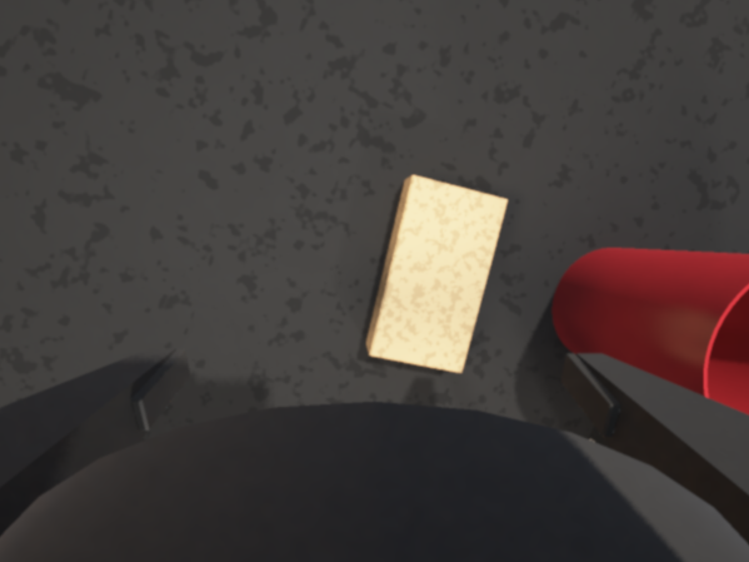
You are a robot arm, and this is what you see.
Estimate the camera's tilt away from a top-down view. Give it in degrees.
10
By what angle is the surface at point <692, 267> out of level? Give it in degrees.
88
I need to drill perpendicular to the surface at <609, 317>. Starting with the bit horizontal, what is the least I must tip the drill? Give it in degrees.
2
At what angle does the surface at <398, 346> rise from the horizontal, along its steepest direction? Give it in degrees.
0
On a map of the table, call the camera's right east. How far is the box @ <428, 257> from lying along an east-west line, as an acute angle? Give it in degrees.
77
